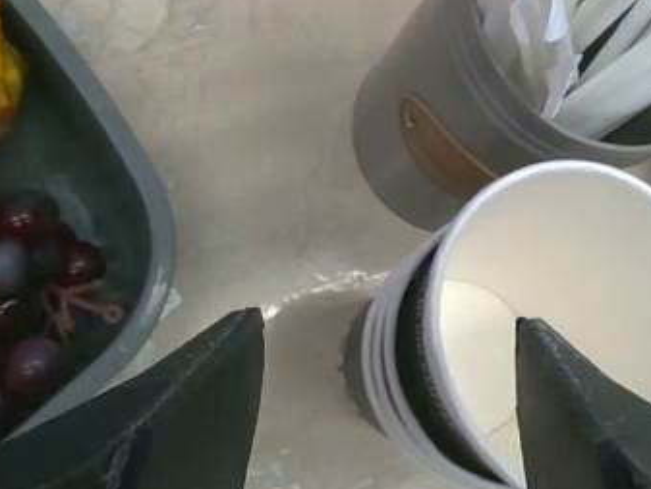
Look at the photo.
the surface at <294, 300> to the surface at <215, 277> straight line: 3.7 cm
the surface at <512, 113> range from camera: 22.7 cm
distance from camera to the surface at <215, 277>: 34.9 cm
the surface at <56, 408> depth: 26.8 cm
